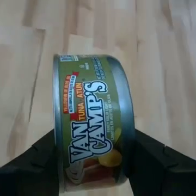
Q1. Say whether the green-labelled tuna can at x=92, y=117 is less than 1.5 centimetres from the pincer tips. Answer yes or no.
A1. No.

